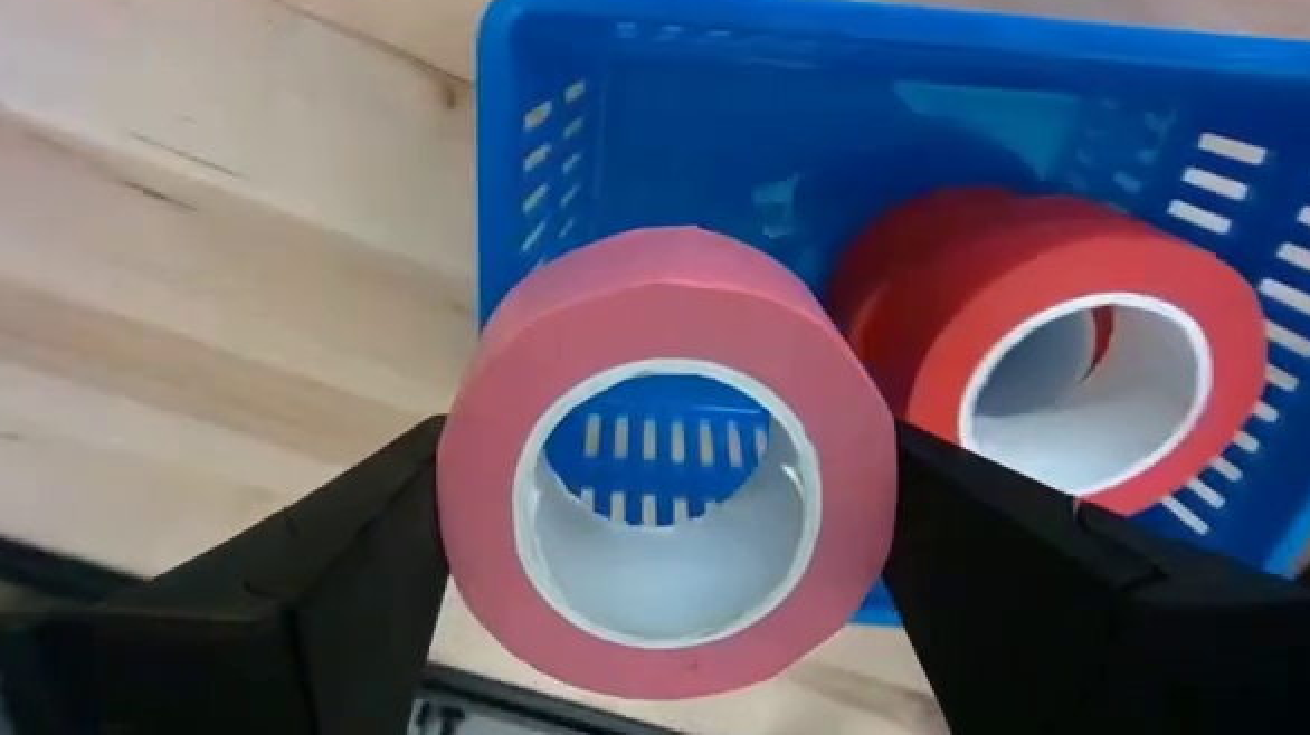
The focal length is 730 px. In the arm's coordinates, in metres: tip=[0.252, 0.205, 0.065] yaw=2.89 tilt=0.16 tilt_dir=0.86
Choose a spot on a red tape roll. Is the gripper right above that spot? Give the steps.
Red tape roll: pixel (1067, 345)
Where the gripper would land: (672, 257)
Gap right in the picture ≈ 0.086 m
Gap up in the picture ≈ -0.009 m
Picture right, in the arm's axes = (cos(yaw), sin(yaw)) = (cos(2.89), sin(2.89)) = (-0.969, 0.249)
Picture up, in the arm's axes = (-sin(yaw), cos(yaw)) = (-0.249, -0.969)
Move = gap right · picture right + gap up · picture up = 0.086 · (-0.969, 0.249) + (-0.009) · (-0.249, -0.969) = (-0.081, 0.030) m
Target = tip + move = (0.252, 0.205) + (-0.081, 0.030) = (0.171, 0.235) m
Distance to move = √((-0.081)² + 0.030²) = 0.086 m
Lined up (within 0.02 m)? 0.086 ≥ 0.02, so no
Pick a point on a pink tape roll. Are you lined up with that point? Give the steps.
Pink tape roll: pixel (671, 456)
Where the gripper would land: (672, 257)
Gap right in the picture ≈ 0.002 m
Gap up in the picture ≈ -0.049 m
Picture right, in the arm's axes = (cos(yaw), sin(yaw)) = (cos(2.89), sin(2.89)) = (-0.969, 0.249)
Picture up, in the arm's axes = (-sin(yaw), cos(yaw)) = (-0.249, -0.969)
Move = gap right · picture right + gap up · picture up = 0.002 · (-0.969, 0.249) + (-0.049) · (-0.249, -0.969) = (0.010, 0.048) m
Target = tip + move = (0.252, 0.205) + (0.010, 0.048) = (0.262, 0.253) m
Distance to move = √(0.010² + 0.048²) = 0.049 m
Lined up (within 0.02 m)? 0.049 ≥ 0.02, so no
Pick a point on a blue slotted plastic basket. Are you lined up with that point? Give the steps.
Blue slotted plastic basket: pixel (631, 86)
Where the gripper would land: (672, 257)
Gap right in the picture ≈ -0.011 m
Gap up in the picture ≈ 0.039 m
Picture right, in the arm's axes = (cos(yaw), sin(yaw)) = (cos(2.89), sin(2.89)) = (-0.969, 0.249)
Picture up, in the arm's axes = (-sin(yaw), cos(yaw)) = (-0.249, -0.969)
Move = gap right · picture right + gap up · picture up = -0.011 · (-0.969, 0.249) + 0.039 · (-0.249, -0.969) = (0.001, -0.041) m
Target = tip + move = (0.252, 0.205) + (0.001, -0.041) = (0.253, 0.164) m
Distance to move = √(0.001² + (-0.041)²) = 0.041 m
Lined up (within 0.02 m)? 0.041 ≥ 0.02, so no
